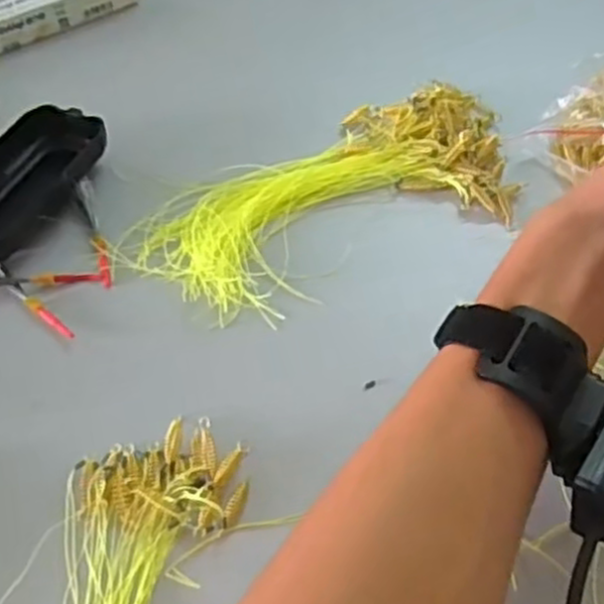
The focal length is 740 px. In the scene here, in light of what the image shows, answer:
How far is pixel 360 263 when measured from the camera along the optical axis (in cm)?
41.4

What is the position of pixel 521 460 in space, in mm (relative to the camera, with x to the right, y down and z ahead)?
(79, 58, 259)

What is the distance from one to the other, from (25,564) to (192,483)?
0.072m

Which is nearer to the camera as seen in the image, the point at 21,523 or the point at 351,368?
the point at 21,523

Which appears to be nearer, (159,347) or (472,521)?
(472,521)

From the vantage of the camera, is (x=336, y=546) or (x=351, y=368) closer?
(x=336, y=546)

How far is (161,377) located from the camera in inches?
14.64

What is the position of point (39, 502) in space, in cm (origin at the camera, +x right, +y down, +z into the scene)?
(-11.2, 8.6, 32.8)

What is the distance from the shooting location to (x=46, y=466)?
1.115 ft

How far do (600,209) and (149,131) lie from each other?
16.68 inches

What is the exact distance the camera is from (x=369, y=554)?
0.226 meters

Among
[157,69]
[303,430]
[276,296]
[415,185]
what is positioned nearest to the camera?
[303,430]

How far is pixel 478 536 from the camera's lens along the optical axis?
0.239 m

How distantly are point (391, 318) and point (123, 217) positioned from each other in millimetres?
168

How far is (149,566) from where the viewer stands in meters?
0.312

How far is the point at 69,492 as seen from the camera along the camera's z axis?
0.329m

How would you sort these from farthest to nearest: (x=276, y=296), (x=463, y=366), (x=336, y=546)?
(x=276, y=296)
(x=463, y=366)
(x=336, y=546)

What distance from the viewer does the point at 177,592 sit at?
30.4cm

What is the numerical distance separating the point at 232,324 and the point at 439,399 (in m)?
0.158

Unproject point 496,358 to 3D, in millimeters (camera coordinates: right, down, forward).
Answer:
(72, 21, 267)

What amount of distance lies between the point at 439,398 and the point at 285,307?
150 millimetres

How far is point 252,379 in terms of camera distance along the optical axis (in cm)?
37.1
